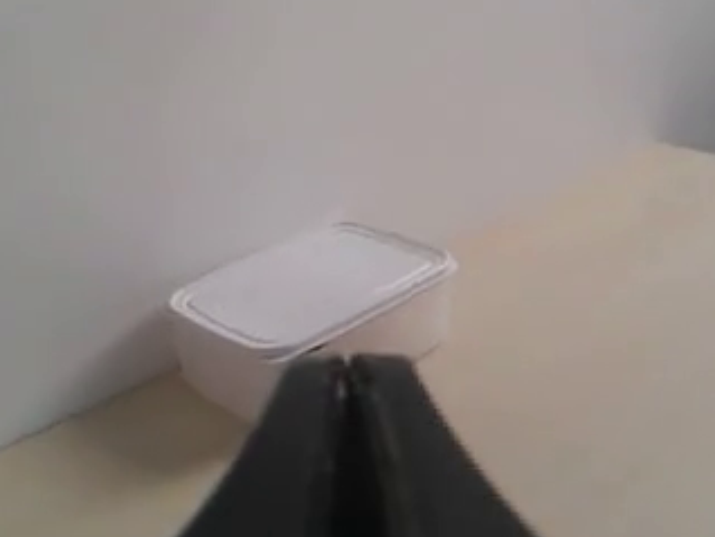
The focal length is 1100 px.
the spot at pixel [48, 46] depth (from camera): 65.9 cm
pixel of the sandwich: sandwich not found
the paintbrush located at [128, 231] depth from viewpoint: not in frame
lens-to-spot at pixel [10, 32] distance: 64.0 cm
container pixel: [306, 322]
